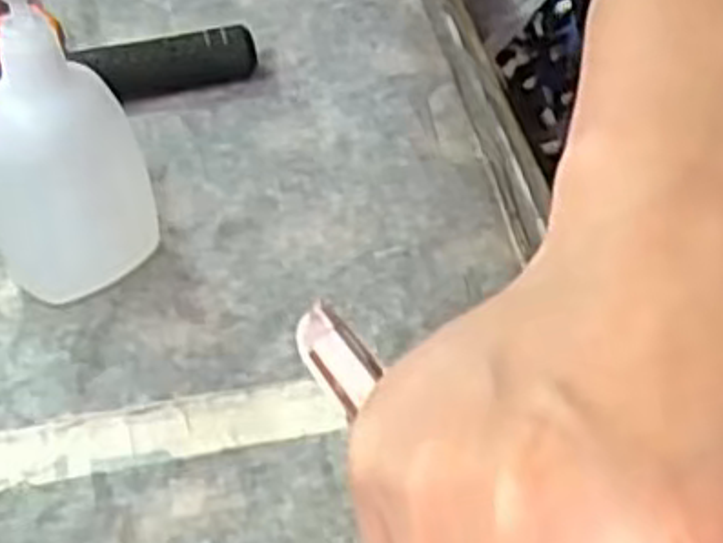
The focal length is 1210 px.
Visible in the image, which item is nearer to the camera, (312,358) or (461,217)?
(312,358)

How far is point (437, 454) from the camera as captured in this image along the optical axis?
17.7 cm

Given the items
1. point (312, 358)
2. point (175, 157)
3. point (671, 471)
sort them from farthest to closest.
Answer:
point (175, 157), point (312, 358), point (671, 471)

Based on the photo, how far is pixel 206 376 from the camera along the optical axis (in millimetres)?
320

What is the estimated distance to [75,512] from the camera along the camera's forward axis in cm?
28.9

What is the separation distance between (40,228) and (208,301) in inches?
1.99

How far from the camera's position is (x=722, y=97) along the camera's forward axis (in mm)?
219

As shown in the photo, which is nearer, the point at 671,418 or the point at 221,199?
the point at 671,418

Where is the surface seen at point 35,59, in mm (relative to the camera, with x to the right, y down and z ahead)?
(-85, -55, 313)

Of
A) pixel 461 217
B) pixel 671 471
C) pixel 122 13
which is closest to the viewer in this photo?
pixel 671 471

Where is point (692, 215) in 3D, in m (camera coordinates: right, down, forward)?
(0.056, -0.009, 0.203)

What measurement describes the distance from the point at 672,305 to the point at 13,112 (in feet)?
0.637

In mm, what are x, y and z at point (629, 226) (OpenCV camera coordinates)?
(45, -8, 205)

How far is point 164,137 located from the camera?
41.1cm

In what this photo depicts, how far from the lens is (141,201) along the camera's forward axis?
1.153ft

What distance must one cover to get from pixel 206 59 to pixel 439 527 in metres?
0.281

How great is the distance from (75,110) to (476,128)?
142mm

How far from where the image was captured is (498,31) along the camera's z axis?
3.058ft

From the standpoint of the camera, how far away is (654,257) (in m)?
0.199

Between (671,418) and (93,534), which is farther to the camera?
(93,534)

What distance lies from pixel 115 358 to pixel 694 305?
18.3cm

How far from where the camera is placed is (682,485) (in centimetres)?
16.2

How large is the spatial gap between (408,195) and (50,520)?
14.6 centimetres
